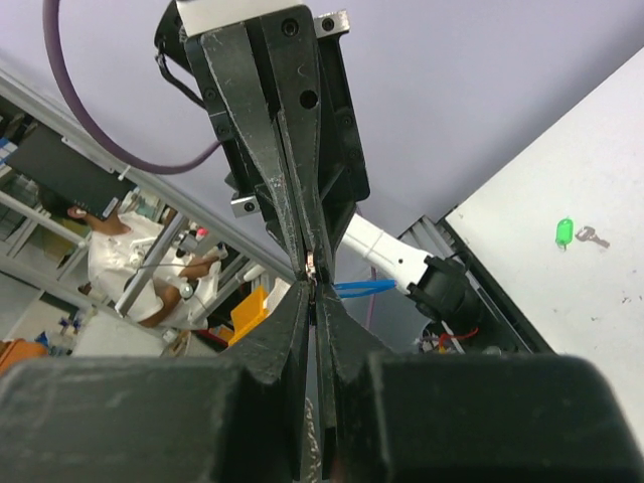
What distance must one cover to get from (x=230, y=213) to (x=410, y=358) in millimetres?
779

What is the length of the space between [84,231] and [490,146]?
2447 millimetres

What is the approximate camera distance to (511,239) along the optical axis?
0.680m

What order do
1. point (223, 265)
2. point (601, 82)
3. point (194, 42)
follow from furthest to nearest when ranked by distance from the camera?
point (223, 265) > point (601, 82) > point (194, 42)

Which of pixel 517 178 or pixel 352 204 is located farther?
pixel 517 178

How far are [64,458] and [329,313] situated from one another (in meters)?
0.083

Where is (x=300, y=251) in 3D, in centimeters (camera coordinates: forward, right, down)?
(15.0, -0.7, 0.4)

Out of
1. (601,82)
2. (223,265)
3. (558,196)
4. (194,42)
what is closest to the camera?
(194,42)

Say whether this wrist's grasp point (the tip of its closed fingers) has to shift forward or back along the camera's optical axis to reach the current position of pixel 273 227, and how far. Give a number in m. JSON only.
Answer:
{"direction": "forward", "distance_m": 0.056}

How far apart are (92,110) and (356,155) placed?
64.3 cm

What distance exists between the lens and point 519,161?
766mm

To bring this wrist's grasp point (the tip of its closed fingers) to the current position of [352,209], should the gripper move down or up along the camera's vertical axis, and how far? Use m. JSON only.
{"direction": "up", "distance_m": 0.035}

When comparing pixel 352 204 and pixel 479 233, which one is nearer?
pixel 352 204

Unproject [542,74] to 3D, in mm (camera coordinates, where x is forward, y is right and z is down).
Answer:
(753, 428, -317)

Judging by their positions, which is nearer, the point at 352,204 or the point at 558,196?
the point at 352,204

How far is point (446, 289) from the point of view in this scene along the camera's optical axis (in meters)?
0.563

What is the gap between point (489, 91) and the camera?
755 millimetres

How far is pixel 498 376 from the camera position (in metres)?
0.033

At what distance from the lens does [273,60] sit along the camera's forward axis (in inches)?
6.56

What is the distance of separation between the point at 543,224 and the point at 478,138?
24.5cm

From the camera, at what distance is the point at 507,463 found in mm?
29

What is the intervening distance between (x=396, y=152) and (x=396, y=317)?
329 mm

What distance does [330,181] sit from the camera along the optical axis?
192 mm

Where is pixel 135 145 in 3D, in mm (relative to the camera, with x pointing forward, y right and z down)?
(710, -333, -171)

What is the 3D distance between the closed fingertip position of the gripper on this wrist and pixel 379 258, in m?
0.449

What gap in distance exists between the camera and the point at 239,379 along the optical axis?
0.040 metres

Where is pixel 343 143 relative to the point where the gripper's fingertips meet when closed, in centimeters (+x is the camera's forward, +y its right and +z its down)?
(5.2, 1.5, -6.8)
